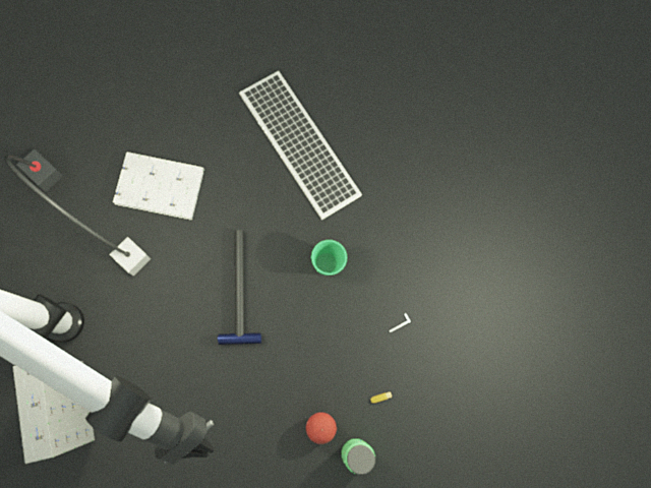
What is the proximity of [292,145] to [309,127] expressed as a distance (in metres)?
0.074

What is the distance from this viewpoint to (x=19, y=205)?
1534mm

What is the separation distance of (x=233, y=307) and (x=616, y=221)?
110.9 centimetres

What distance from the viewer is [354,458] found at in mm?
1382

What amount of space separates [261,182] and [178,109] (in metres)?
0.318

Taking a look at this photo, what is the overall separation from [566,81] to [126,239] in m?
1.345

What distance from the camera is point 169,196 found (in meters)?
1.557

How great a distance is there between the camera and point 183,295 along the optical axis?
1524mm

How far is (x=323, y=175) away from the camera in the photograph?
1.607 metres

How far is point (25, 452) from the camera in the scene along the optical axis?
1.156 meters

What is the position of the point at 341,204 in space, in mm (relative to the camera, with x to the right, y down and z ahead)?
(43, -108, 1597)

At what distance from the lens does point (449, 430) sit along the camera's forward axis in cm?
151.2

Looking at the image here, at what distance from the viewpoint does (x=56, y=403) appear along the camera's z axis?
1.238 metres

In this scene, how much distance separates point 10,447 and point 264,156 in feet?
3.227

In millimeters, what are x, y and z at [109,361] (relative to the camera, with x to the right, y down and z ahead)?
(-552, 300, 1473)

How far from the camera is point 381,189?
5.352 ft

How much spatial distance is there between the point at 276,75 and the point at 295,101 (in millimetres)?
94

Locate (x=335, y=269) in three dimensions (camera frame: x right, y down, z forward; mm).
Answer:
(26, 69, 1554)
